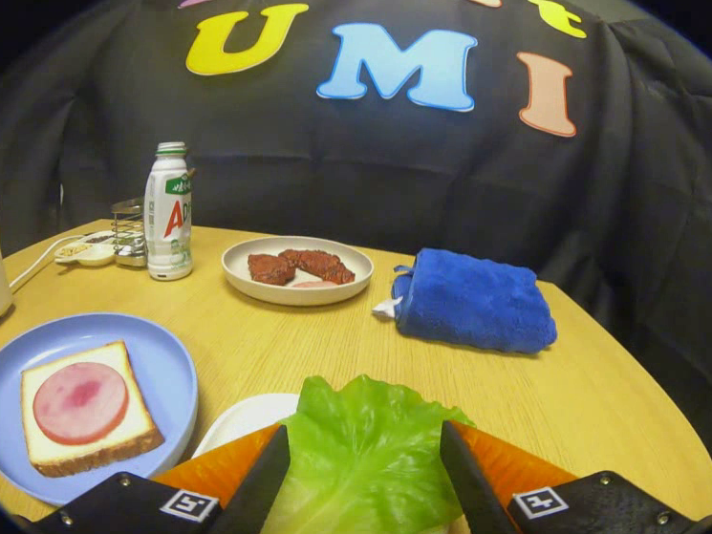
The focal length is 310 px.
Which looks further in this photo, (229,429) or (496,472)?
(229,429)

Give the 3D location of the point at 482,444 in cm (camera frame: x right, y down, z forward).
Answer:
(5.4, 8.5, 10.5)

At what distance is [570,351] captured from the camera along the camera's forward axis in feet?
1.061

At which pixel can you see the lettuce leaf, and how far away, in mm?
(359, 466), 120 mm

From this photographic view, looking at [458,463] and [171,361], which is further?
[171,361]

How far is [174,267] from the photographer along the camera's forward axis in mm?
378

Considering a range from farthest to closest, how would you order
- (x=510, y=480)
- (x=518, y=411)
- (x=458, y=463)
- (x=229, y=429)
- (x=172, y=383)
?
1. (x=518, y=411)
2. (x=172, y=383)
3. (x=229, y=429)
4. (x=458, y=463)
5. (x=510, y=480)

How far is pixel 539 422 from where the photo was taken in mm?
211

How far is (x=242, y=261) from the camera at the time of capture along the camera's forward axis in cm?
45.7

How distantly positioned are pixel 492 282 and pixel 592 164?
643mm

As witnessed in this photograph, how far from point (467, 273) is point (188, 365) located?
0.310 metres

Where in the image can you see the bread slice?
(87,408)

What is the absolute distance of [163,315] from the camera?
12.07 inches

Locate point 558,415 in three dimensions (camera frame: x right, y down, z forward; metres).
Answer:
(0.194, 0.154, 0.219)

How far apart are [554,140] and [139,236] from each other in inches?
35.74

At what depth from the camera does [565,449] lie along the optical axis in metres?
0.177

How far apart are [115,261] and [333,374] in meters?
0.440

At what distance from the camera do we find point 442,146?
0.648m

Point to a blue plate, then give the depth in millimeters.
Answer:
(163,361), 203 millimeters

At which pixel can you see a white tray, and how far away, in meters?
[240, 420], 0.175 meters

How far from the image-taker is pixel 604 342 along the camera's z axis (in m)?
0.343
